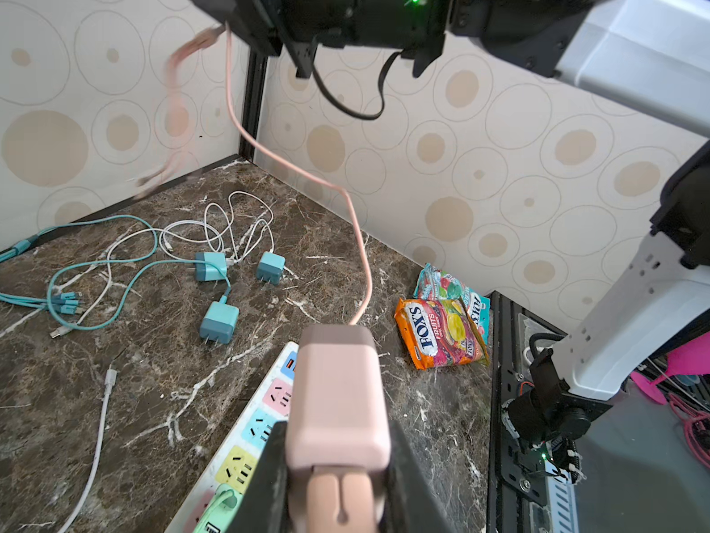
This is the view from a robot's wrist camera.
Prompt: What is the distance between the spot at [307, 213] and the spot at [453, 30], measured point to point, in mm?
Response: 526

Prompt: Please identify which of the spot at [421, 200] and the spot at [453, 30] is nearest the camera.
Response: spot at [453, 30]

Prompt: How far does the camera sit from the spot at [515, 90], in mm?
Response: 552

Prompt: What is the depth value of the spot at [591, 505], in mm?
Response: 465

